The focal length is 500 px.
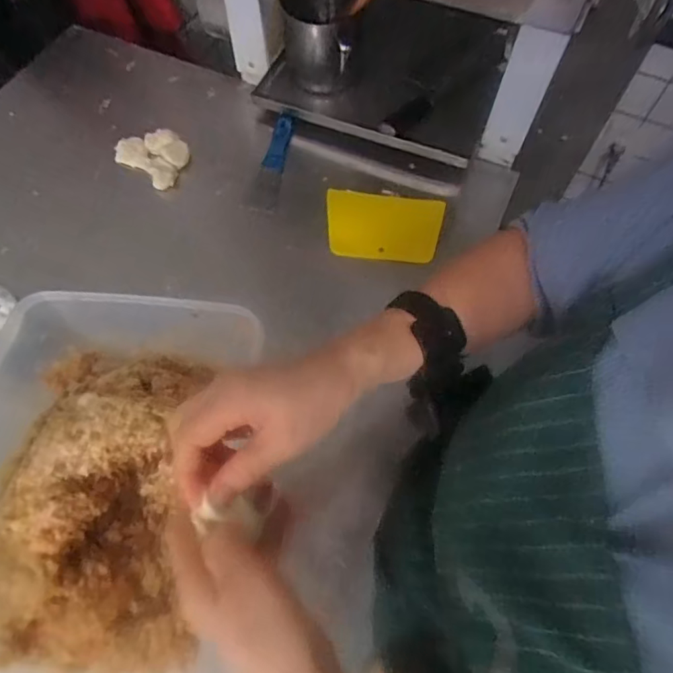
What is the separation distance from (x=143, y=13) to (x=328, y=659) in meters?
1.279

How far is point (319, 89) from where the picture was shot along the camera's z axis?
768mm

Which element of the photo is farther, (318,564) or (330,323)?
(330,323)

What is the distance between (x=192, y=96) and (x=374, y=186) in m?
0.339

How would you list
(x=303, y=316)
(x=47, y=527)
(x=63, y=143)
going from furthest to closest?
(x=63, y=143) → (x=303, y=316) → (x=47, y=527)

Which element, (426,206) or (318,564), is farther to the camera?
(426,206)

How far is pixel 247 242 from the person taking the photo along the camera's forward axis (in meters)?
0.677

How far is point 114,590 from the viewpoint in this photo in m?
0.425

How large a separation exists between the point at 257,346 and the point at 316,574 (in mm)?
239

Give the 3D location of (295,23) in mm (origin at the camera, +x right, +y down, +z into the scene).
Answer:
(-57, -441, 702)

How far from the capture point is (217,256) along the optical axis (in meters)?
0.671

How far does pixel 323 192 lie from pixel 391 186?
99mm

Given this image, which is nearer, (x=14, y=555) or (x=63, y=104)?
(x=14, y=555)

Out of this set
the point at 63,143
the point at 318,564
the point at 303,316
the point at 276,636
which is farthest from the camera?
the point at 63,143

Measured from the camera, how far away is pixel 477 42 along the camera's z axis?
69.0 centimetres

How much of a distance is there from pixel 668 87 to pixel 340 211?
0.962m

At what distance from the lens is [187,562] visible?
0.906ft

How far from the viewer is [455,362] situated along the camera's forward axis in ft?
1.196

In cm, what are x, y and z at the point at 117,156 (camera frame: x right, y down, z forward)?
(-32.4, -26.6, 73.7)

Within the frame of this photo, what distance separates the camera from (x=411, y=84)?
2.503ft

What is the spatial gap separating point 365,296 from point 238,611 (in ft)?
1.493

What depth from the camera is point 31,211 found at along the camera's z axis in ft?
2.287

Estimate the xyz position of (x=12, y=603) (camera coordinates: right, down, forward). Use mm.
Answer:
(-274, 226, 422)
